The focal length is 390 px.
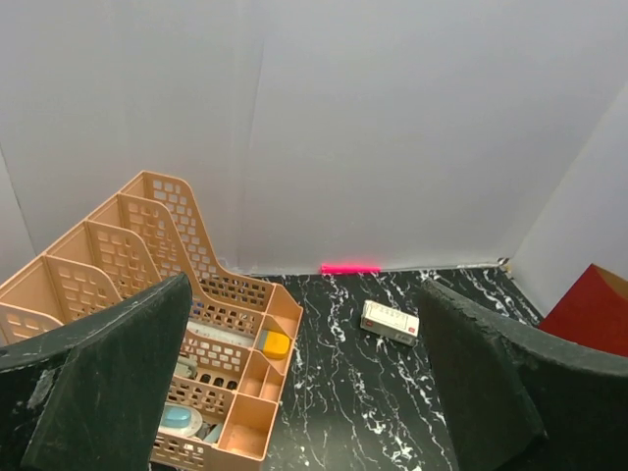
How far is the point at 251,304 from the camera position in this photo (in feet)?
2.575

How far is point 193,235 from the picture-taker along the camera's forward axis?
0.710 meters

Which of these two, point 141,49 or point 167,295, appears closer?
point 167,295

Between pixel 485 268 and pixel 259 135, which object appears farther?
pixel 485 268

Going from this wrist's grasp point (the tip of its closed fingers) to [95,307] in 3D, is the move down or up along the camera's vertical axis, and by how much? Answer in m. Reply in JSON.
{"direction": "down", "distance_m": 0.072}

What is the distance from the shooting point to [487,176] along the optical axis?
35.86 inches

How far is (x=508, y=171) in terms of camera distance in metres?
0.917

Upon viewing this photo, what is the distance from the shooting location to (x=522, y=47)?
733mm

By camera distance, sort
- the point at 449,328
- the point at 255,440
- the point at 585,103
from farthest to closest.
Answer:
1. the point at 585,103
2. the point at 255,440
3. the point at 449,328

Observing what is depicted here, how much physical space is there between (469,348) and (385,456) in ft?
1.956

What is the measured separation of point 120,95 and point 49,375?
67.0 cm

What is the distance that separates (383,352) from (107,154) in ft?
2.093

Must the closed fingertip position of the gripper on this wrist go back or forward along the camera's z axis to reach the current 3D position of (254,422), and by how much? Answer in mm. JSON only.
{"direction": "forward", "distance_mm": 428}

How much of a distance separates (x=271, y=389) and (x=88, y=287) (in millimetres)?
328

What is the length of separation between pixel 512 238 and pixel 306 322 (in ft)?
2.146

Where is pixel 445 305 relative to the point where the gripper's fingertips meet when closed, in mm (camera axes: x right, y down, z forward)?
(44, 2, -32)

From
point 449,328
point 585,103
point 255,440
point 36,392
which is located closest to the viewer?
point 36,392

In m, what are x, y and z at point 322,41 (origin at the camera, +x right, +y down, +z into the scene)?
(0.026, -0.334, 0.651)

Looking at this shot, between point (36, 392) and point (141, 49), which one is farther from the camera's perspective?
point (141, 49)

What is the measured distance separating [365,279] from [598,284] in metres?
0.460

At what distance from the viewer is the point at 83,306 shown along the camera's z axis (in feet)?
1.644

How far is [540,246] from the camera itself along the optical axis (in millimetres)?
1016

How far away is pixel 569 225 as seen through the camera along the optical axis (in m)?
0.933

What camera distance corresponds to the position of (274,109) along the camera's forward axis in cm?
70.3

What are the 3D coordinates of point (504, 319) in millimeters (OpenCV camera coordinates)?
(52, 21, 100)

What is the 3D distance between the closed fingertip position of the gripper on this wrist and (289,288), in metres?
0.729

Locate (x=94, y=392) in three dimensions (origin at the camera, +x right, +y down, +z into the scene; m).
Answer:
(-0.047, 0.034, 0.084)
